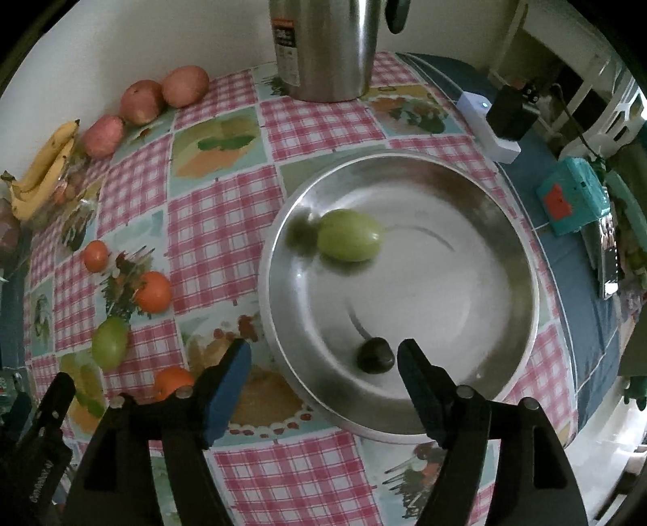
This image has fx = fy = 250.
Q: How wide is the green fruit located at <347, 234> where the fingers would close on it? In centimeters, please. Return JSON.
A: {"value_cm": 4.6}
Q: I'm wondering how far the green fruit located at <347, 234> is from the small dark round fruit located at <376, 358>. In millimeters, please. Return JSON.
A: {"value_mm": 88}
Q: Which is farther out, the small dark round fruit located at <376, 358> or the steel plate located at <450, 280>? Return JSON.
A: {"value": "steel plate"}
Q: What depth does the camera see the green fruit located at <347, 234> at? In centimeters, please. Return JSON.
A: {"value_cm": 16.9}
